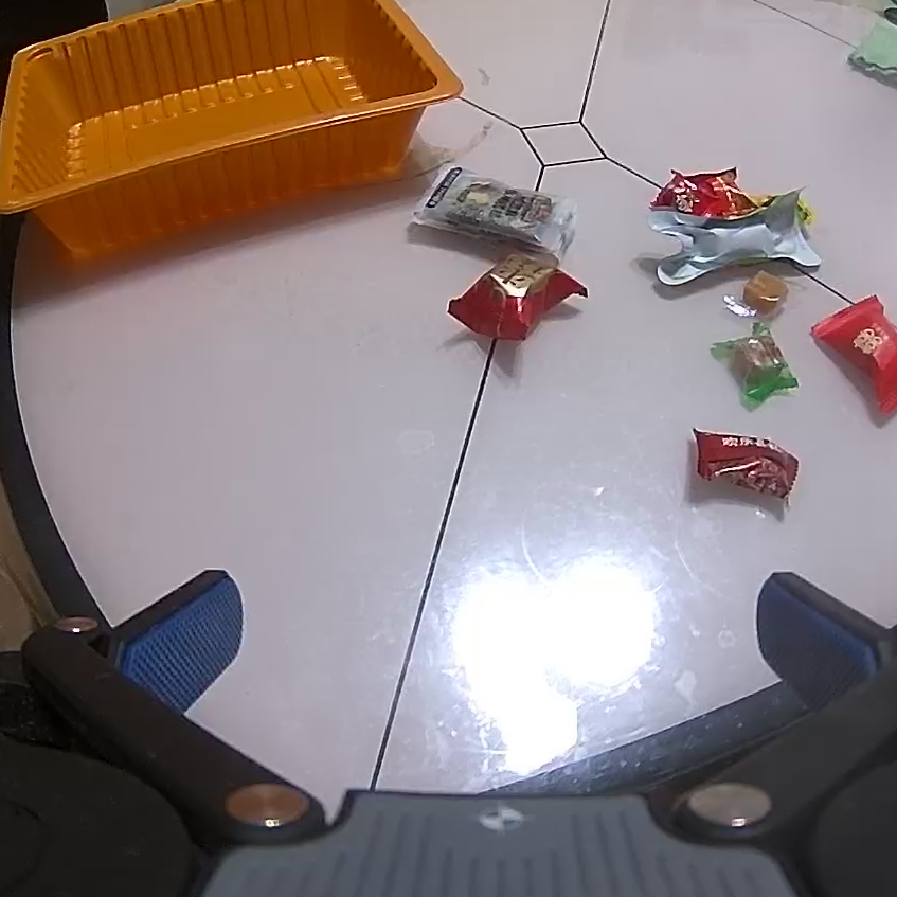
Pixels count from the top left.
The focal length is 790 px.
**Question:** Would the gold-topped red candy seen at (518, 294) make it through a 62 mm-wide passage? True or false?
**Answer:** True.

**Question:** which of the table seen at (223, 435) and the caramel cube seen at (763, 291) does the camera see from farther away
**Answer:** The caramel cube.

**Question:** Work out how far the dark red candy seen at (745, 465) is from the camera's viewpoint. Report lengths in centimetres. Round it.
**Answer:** 35 cm.

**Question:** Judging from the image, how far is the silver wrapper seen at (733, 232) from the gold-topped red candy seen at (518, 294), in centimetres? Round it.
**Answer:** 14 cm.

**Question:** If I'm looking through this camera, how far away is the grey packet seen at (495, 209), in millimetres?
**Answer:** 433 mm.

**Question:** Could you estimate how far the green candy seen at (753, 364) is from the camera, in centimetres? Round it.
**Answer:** 39 cm.

